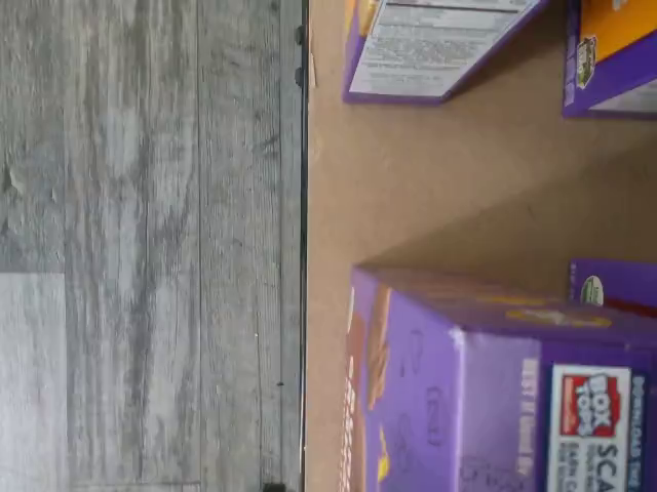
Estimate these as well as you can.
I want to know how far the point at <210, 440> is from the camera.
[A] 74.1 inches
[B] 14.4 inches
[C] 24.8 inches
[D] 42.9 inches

B

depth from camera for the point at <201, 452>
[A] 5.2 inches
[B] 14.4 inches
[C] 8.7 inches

B

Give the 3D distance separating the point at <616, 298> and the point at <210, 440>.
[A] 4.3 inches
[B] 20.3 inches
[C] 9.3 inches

C

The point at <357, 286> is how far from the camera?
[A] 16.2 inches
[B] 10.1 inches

B

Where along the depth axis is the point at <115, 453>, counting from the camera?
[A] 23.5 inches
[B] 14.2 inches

B

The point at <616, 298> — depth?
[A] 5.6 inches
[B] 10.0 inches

B

